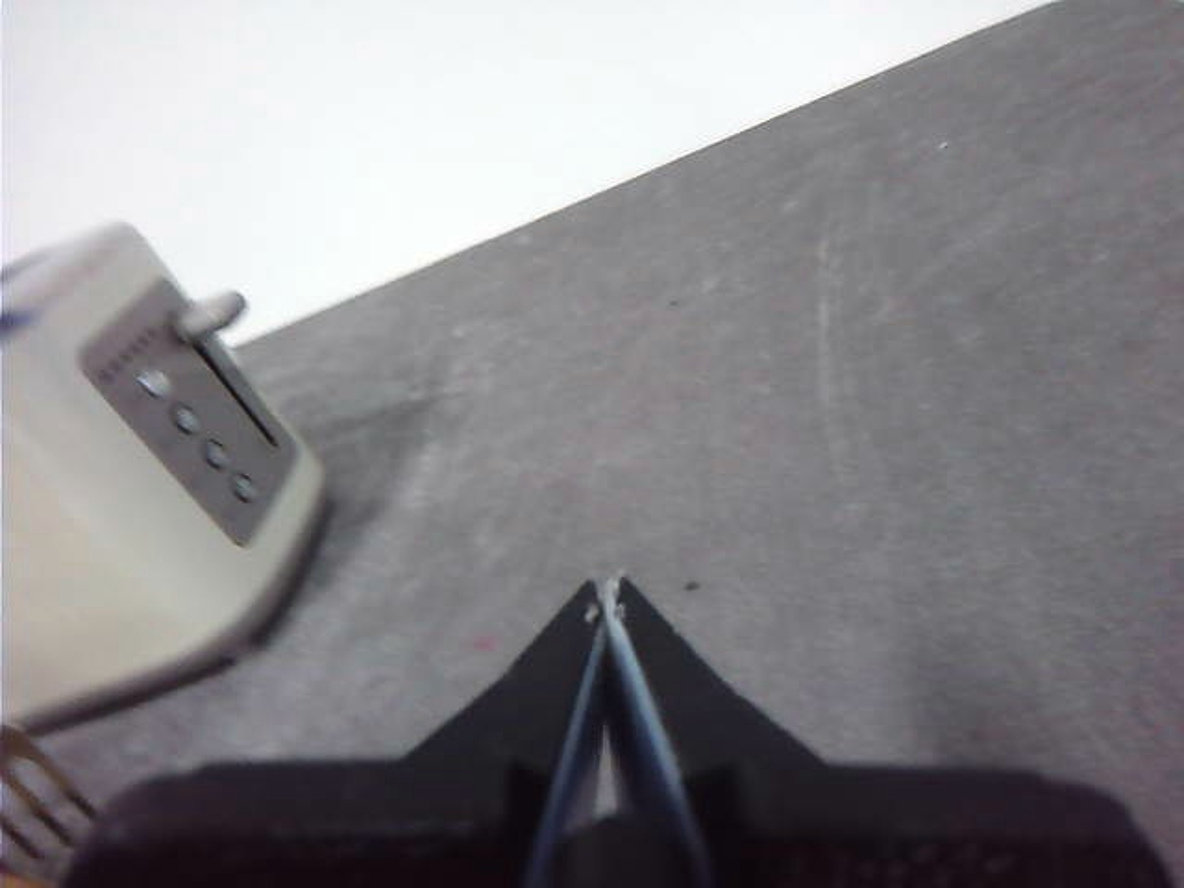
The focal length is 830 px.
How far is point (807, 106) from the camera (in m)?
0.700
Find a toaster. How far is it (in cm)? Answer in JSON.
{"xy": [113, 500], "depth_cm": 34.0}
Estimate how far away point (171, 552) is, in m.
0.358
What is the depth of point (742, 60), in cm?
68.7
